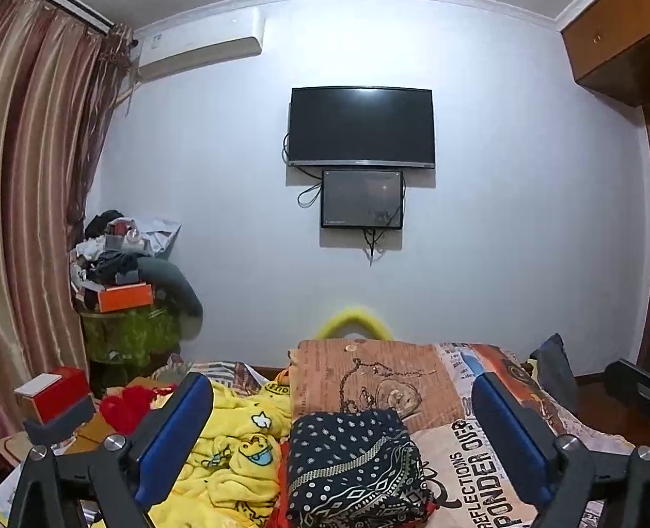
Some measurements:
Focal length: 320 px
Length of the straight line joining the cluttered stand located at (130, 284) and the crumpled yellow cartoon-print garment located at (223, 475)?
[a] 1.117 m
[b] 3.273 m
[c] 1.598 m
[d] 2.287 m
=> a
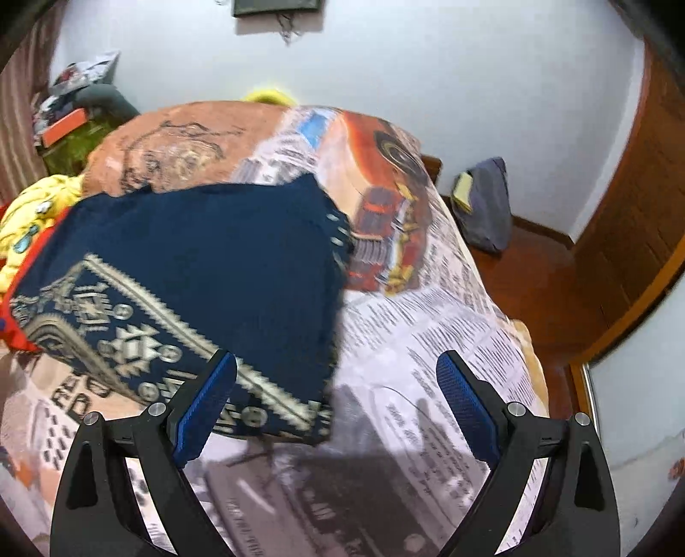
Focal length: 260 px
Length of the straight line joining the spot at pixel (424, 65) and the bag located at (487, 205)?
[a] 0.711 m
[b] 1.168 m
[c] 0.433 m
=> a
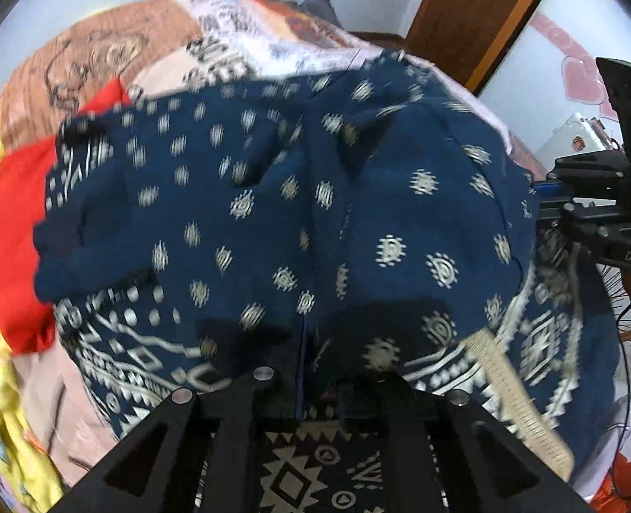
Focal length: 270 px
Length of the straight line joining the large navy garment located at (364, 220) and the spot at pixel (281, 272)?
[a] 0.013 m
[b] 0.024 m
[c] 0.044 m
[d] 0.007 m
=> c
